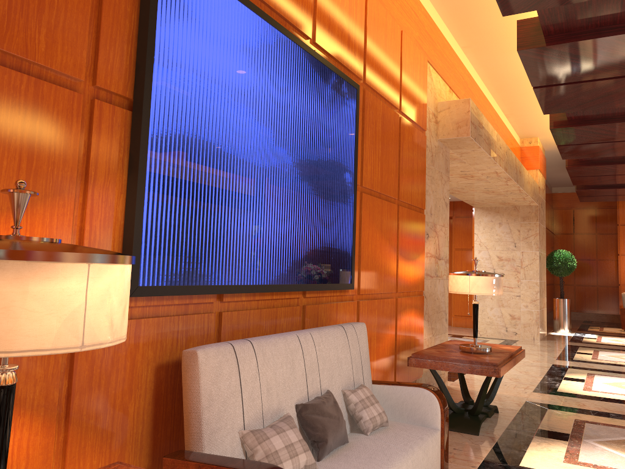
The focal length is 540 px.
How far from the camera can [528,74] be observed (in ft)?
17.8

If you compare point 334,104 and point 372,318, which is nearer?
point 334,104

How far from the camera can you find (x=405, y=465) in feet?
8.52

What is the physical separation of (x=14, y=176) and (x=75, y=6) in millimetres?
650

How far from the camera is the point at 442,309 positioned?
6.01 m

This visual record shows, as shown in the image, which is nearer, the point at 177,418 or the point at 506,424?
the point at 177,418

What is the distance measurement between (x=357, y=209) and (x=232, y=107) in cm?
162

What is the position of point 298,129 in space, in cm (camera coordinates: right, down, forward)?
(-8, -48, 312)

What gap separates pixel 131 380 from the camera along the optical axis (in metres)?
2.07

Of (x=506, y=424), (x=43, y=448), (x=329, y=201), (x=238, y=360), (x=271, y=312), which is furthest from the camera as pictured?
(x=506, y=424)

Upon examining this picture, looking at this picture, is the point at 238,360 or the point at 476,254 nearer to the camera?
the point at 238,360

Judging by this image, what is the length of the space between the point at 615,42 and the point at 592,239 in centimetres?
1374

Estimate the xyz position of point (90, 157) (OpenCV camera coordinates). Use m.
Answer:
(-0.79, -0.20, 1.93)

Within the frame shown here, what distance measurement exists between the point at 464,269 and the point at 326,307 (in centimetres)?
1021

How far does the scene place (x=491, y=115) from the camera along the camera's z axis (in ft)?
28.4

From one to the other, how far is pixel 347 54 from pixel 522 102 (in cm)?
623

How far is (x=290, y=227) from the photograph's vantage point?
9.91ft

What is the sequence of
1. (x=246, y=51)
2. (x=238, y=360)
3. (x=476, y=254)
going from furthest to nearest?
(x=476, y=254) > (x=246, y=51) > (x=238, y=360)

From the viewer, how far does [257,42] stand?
2.77 metres

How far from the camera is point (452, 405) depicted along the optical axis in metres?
4.54

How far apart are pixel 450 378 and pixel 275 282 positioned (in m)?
4.49

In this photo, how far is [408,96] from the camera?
499 cm

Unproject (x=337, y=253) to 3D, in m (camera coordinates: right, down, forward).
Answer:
(0.17, 0.26, 3.53)
